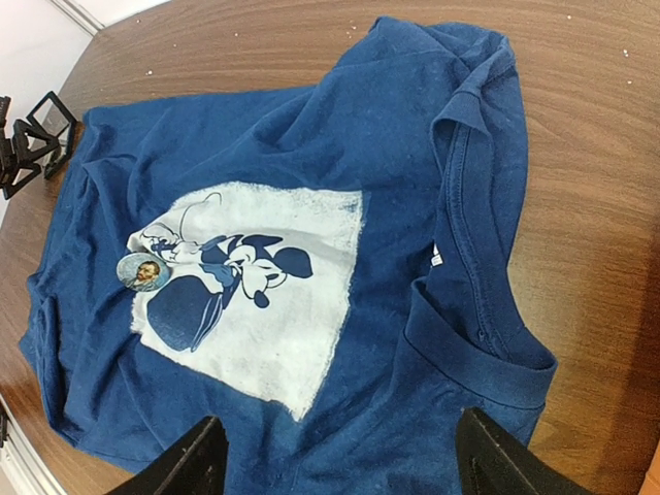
Operator: At what distance from the camera does the spot at x=317, y=76 appear? Roughly is fine.
Robot: It's about 11 in away.
Operator: Say the depth of the spot at x=501, y=406. Roughly is fine.
Robot: I'd say 6 in.
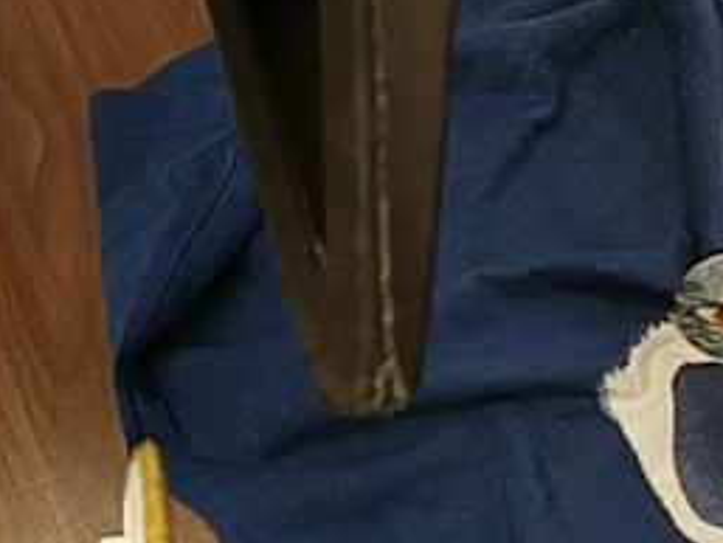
Operator: At what distance from the camera does the spot at x=527, y=209 appear? Roughly is fine.
Robot: It's about 14 in away.
Operator: Say the depth of the spot at x=479, y=181. Roughly is fine.
Robot: I'd say 14 in.
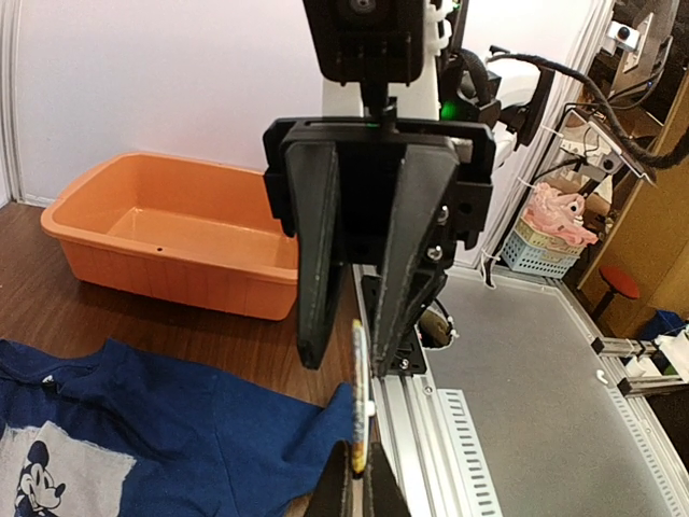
Operator: At what distance from the camera does the spot at x=159, y=184 appear? Roughly is fine.
Robot: It's about 22 in away.
Operator: Say the depth of the spot at x=658, y=142. Roughly is fine.
Robot: I'd say 75 in.
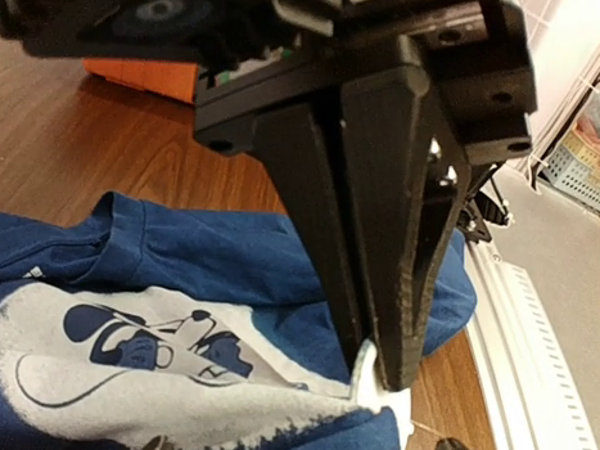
Operator: At what distance from the camera does the spot at x=594, y=156 appear? Roughly is fine.
Robot: It's about 29 in away.
Operator: Say the depth of the spot at x=10, y=244. Roughly is fine.
Robot: I'd say 8 in.
